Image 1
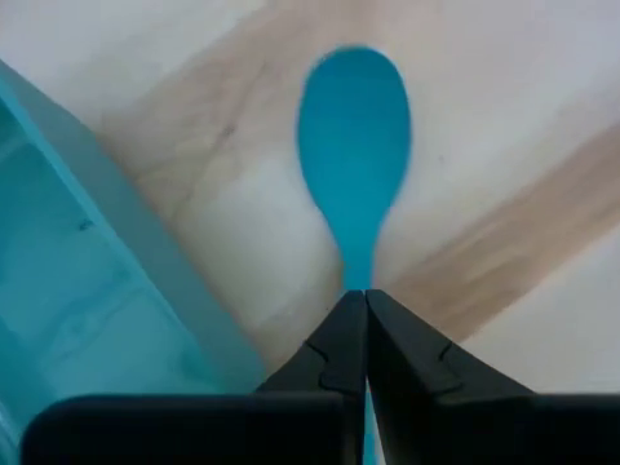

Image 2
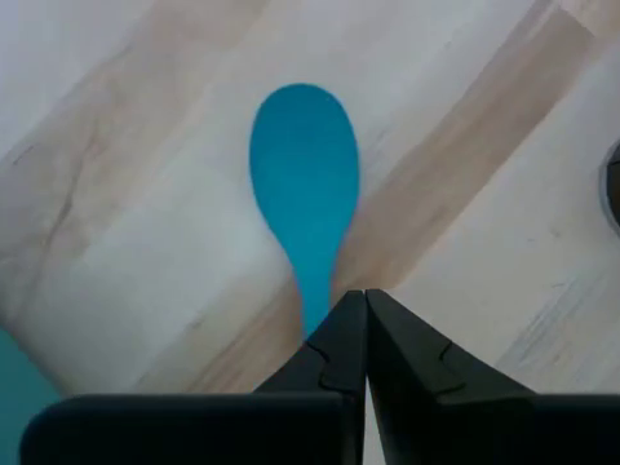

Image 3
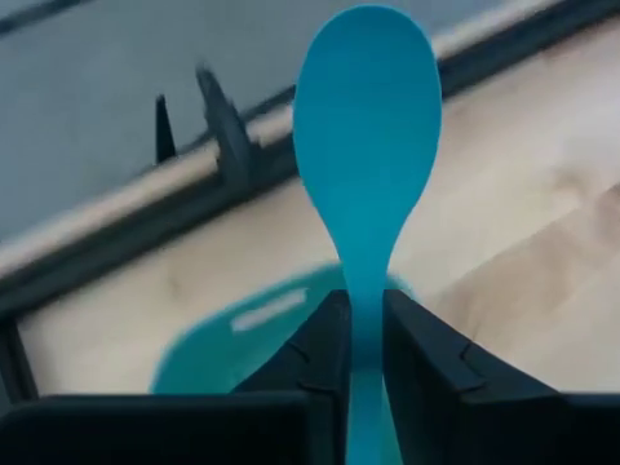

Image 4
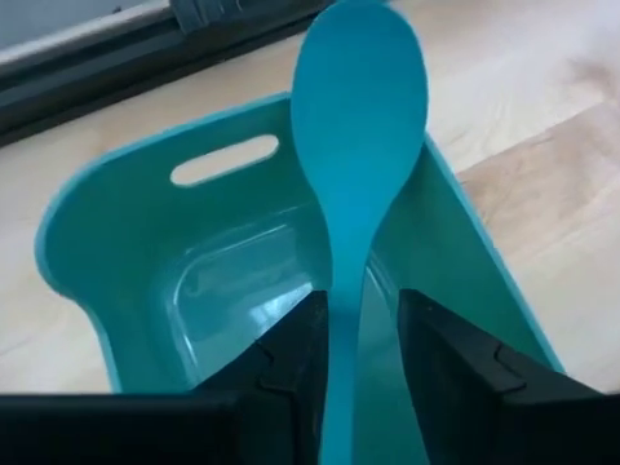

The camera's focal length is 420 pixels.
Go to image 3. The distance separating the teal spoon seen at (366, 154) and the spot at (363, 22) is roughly 2.9 cm.
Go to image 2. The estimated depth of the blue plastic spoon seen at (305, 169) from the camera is 13.7 cm.
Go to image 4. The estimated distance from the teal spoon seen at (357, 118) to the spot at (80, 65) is 12.7 cm.
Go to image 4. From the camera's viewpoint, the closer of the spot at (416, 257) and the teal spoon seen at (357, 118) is the teal spoon seen at (357, 118).
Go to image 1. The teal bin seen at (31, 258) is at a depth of 14.2 cm.
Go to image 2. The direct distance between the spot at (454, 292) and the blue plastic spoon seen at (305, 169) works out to 6.6 cm.
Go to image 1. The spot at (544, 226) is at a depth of 13.3 cm.
